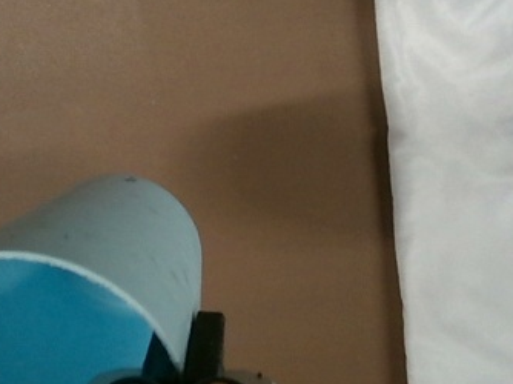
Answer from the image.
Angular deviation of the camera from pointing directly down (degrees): 18
